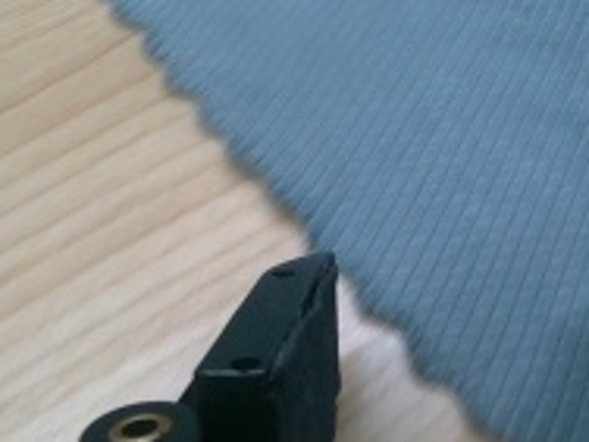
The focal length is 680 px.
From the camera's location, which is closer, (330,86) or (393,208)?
(393,208)

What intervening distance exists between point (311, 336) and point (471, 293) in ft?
0.141

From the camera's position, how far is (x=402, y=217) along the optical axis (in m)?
0.125

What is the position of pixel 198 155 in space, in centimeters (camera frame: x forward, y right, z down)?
(14.1, -1.8, -1.3)

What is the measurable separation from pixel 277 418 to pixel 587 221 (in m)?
0.077

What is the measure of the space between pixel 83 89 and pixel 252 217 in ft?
0.171

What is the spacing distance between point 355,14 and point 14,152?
77 millimetres

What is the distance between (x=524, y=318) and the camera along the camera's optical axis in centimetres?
10.9

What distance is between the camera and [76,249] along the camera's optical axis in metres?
0.132

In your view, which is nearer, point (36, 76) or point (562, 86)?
point (562, 86)

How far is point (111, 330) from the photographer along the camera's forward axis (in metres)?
0.121

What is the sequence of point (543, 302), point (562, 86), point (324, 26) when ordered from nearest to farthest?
point (543, 302), point (562, 86), point (324, 26)

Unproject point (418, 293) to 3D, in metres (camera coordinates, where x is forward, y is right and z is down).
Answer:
(0.116, 0.021, 0.012)

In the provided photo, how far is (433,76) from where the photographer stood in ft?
0.475

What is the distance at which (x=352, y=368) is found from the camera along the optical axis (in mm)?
110

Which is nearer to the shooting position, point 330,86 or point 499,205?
point 499,205

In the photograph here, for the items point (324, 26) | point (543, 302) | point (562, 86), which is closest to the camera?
point (543, 302)

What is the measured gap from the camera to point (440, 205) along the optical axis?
0.412ft

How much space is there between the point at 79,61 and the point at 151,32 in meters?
0.017

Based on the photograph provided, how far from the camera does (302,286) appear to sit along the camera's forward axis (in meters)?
0.087

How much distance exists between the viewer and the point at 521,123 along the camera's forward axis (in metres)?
0.134

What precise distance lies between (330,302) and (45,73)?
0.100m

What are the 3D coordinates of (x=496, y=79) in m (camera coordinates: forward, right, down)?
(0.141, 0.043, -0.030)
